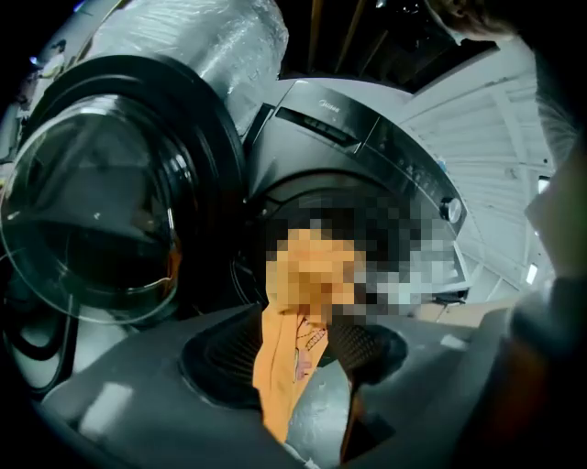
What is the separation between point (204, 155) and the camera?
0.499 feet

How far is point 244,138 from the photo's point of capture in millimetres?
259

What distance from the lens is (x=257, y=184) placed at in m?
0.275

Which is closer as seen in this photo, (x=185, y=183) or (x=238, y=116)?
(x=185, y=183)

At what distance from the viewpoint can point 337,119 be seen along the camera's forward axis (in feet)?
0.730

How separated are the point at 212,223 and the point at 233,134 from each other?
0.482 feet

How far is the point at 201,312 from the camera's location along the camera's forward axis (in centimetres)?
46.3

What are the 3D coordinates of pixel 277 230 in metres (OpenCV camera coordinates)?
(-0.038, -0.015, 0.294)

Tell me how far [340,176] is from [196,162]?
245mm

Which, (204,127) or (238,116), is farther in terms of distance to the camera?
(238,116)

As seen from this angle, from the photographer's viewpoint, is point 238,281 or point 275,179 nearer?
point 275,179

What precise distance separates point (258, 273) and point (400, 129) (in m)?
0.483

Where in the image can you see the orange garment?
(294, 358)

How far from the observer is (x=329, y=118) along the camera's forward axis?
22.5cm

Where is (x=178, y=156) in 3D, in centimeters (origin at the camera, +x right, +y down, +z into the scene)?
(-14.6, -10.2, 12.8)

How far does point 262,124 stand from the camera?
0.247 m

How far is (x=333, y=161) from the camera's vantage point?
24.3 cm

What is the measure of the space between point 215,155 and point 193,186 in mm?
54
